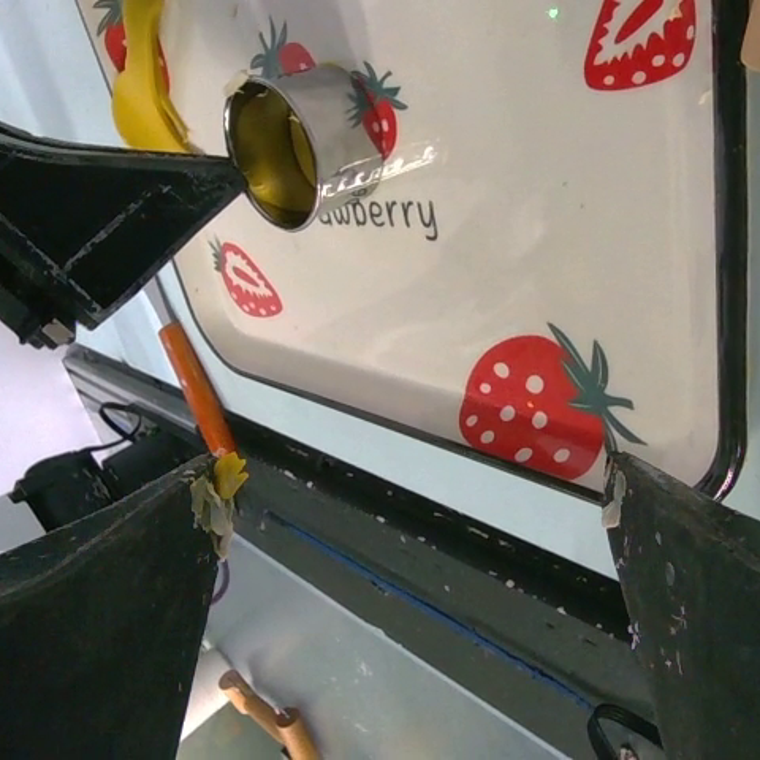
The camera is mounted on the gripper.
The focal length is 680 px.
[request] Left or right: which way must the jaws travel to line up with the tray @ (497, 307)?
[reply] right
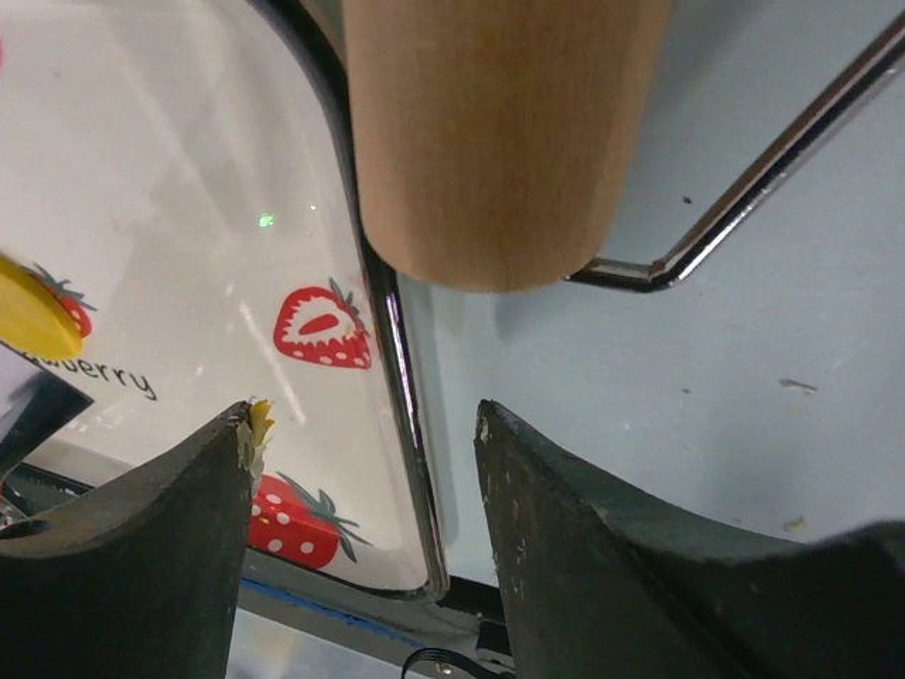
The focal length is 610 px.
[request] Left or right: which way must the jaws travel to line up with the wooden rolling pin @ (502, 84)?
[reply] right
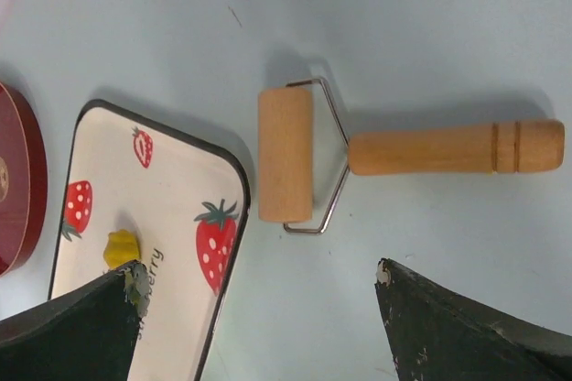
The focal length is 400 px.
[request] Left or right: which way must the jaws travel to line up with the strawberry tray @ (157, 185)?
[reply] left
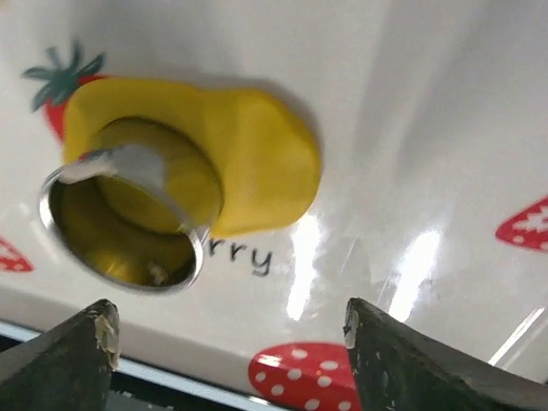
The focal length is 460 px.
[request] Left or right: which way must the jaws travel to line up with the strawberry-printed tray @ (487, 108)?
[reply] right
